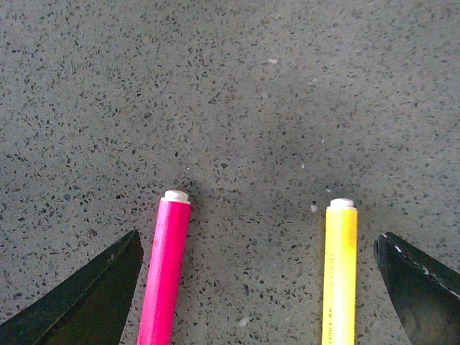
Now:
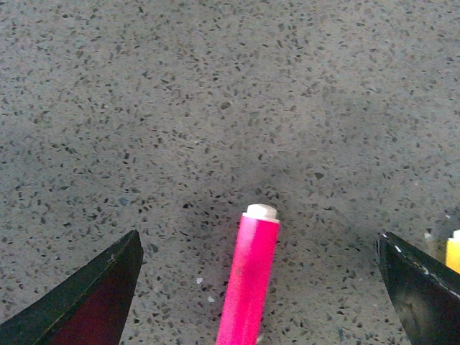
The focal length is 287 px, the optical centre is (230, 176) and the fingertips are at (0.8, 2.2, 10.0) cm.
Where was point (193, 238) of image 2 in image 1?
[125, 222]
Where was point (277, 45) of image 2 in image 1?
[188, 65]
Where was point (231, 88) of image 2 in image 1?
[152, 101]
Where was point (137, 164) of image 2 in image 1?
[77, 166]
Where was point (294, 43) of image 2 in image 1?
[201, 62]
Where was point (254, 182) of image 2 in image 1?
[172, 175]
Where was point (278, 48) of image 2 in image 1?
[188, 67]
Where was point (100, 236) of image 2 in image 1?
[49, 226]
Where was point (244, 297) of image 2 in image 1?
[163, 264]
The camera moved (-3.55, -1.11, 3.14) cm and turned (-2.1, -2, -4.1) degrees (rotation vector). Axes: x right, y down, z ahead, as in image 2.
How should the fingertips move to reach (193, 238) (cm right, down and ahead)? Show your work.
Same point in image 1: (125, 222)
Lens distortion: small
Corrected for the turn = (125, 222) rotated by (2.1, 2, 4.1) degrees = (134, 204)
Shift in x = 134 - 193 = -59 px
Pixels from centre = 134 - 230 = -96 px
Depth = (focal length · move right - pixels from centre · move ahead) / shift = (287 · (-3.55) - (-96) · 3.14) / (-59) = (-1018.85 - (-301.44)) / (-59) = -717.41 / (-59) = 12.2 cm
Right of the camera = (x - centre x) · depth / focal length = (193 - 230) · 12.2 / 287 = -1.6 cm
Down from the camera = (y - centre y) · depth / focal length = (238 - 176) · 12.2 / 287 = 2.6 cm
From the fingertips = (right, down, depth) - fingertips = (-1.6, 2.6, 12.2) - (0.8, 2.2, 10.0) = (-2.4, 0.4, 2.2) cm
If I closed now, would that point be between the fingertips? no
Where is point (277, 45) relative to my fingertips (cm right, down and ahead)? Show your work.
Same point in image 1: (188, 65)
Lens distortion: small
Corrected for the turn = (188, 65) rotated by (2.1, 2, 4.1) degrees = (206, 51)
Shift in x = 206 - 277 = -71 px
Pixels from centre = 206 - 230 = -24 px
Depth = (focal length · move right - pixels from centre · move ahead) / shift = (287 · (-3.55) - (-24) · 3.14) / (-71) = (-1018.85 - (-75.36)) / (-71) = -943.49 / (-71) = 13.3 cm
Right of the camera = (x - centre x) · depth / focal length = (277 - 230) · 13.3 / 287 = 2.2 cm
Down from the camera = (y - centre y) · depth / focal length = (45 - 176) · 13.3 / 287 = -6.1 cm
From the fingertips = (right, down, depth) - fingertips = (2.2, -6.1, 13.3) - (0.8, 2.2, 10.0) = (1.4, -8.3, 3.3) cm
If I closed now, would that point be between the fingertips? no
